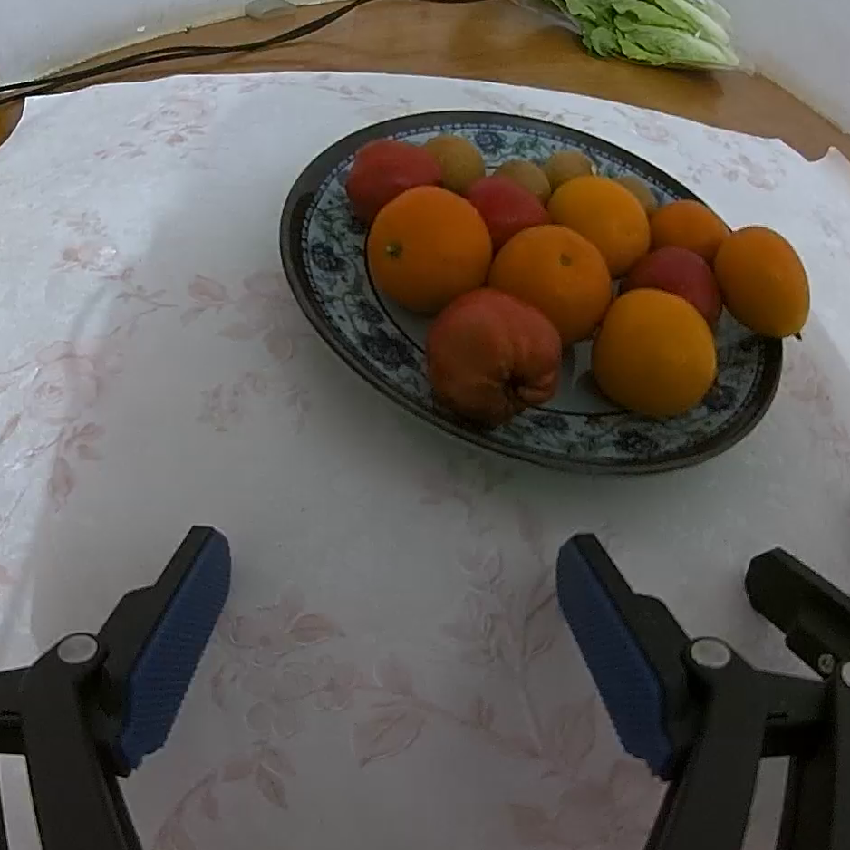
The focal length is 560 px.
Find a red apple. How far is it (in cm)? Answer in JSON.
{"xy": [495, 352], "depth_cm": 12.0}
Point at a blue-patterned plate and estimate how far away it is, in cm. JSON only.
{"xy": [581, 433], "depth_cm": 13.9}
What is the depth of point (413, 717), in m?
0.103
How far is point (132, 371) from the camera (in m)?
0.150
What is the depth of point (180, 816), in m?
0.084
